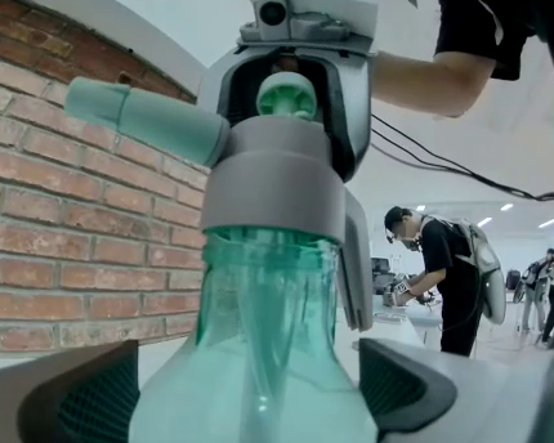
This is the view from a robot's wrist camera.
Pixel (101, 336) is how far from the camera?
Around 25.3 cm.

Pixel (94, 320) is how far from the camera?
Around 25.1 cm.

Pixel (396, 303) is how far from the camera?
Around 119.6 cm.

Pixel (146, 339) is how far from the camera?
Around 33.6 cm.

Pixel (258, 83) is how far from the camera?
Around 14.1 cm.

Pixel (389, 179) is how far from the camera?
Around 270.4 cm.

